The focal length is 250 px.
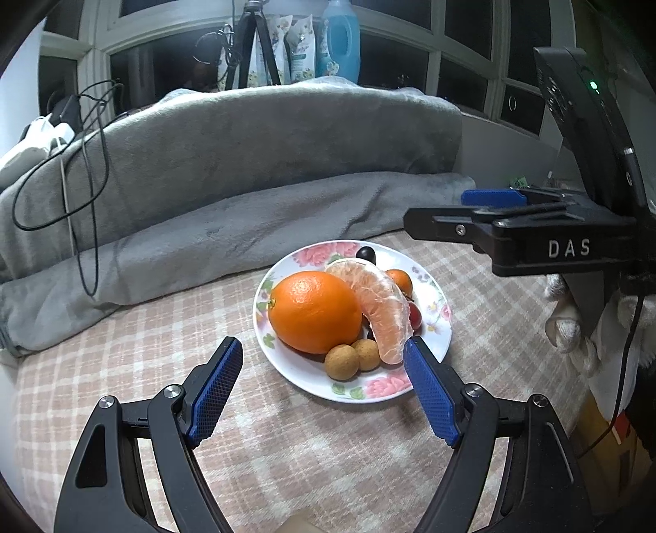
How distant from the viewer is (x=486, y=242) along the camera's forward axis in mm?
83

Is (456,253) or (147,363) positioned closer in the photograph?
(147,363)

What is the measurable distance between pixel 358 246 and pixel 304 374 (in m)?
0.159

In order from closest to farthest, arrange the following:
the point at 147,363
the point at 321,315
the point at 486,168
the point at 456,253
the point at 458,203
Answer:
the point at 321,315
the point at 147,363
the point at 456,253
the point at 458,203
the point at 486,168

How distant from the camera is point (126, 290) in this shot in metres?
0.223

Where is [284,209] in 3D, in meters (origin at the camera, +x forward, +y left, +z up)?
(0.291, 0.046, 0.074)

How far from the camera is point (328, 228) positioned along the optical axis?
1.029ft

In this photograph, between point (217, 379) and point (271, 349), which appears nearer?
point (217, 379)

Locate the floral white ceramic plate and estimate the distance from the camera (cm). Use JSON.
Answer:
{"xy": [430, 293], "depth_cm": 23.7}

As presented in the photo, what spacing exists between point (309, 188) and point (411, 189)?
0.157 metres

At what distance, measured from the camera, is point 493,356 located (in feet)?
0.678

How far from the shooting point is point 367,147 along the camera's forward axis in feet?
1.041

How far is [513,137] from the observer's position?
437mm

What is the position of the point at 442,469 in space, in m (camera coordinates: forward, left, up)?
(0.134, -0.092, -0.151)

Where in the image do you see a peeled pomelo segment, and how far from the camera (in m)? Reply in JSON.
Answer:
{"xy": [383, 306], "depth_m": 0.194}

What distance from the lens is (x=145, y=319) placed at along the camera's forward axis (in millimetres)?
229

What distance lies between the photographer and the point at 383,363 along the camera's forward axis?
20.0 cm

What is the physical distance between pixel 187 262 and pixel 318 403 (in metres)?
0.196

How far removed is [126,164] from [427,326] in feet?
1.143
